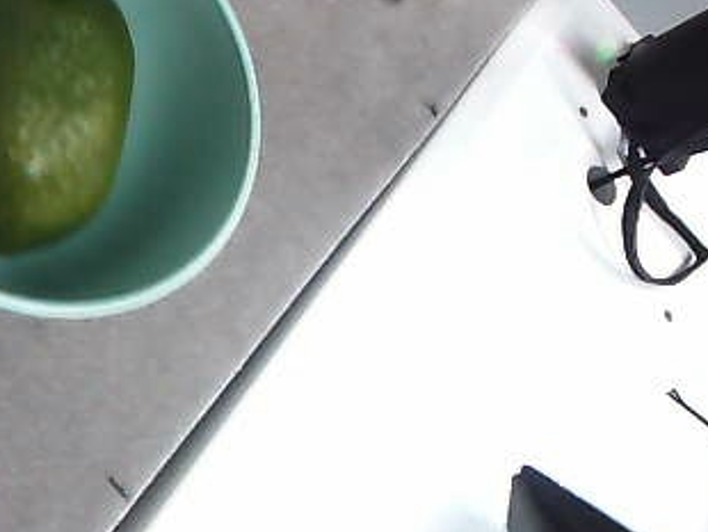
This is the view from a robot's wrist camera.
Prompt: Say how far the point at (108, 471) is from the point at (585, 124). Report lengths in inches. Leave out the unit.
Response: 12.1

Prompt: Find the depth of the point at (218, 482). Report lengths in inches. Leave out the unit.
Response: 13.5

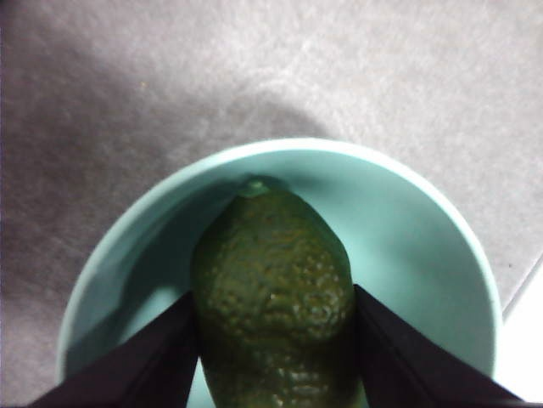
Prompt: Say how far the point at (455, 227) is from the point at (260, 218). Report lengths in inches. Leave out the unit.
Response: 2.4

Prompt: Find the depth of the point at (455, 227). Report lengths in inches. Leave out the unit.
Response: 4.7

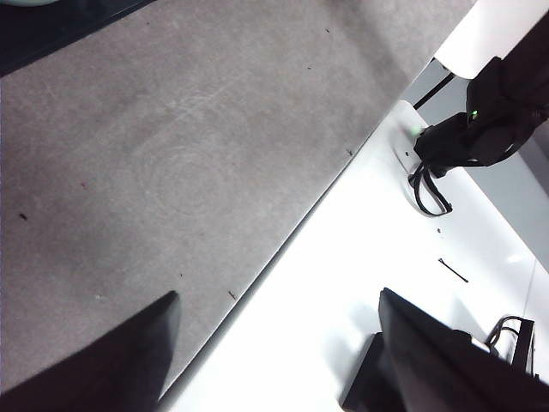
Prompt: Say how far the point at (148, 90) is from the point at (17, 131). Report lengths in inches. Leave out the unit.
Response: 4.1

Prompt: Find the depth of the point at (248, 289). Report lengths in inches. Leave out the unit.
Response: 13.2

